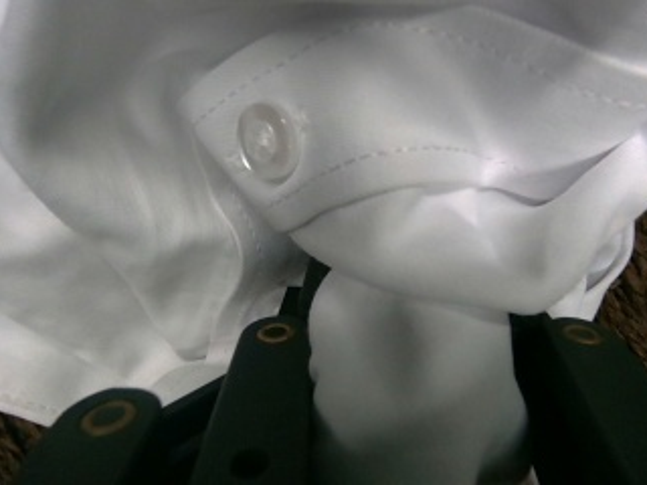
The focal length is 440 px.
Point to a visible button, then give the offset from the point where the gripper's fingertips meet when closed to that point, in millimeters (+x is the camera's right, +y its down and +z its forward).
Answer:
(265, 138), offset (-29, -25, -39)

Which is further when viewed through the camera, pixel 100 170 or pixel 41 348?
pixel 41 348

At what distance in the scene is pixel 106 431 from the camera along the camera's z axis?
0.057 meters

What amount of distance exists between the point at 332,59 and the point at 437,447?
0.060m

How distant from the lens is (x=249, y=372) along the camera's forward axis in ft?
0.215

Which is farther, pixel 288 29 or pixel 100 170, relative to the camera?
pixel 100 170

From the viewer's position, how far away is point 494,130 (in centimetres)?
7.1

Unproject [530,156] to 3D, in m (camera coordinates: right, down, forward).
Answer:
(0.036, -0.015, 0.073)

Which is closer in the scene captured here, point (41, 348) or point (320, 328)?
point (320, 328)

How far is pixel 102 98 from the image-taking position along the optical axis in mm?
86

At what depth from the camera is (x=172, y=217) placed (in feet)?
0.316

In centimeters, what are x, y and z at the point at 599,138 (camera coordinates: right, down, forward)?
(4.8, -1.8, 7.2)

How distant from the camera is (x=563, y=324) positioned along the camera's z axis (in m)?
0.071

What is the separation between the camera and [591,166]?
0.242 ft

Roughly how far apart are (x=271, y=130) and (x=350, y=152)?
0.014 meters

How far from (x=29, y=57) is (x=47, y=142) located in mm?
16

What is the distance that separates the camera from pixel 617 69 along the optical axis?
0.066m

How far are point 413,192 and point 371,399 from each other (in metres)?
0.032
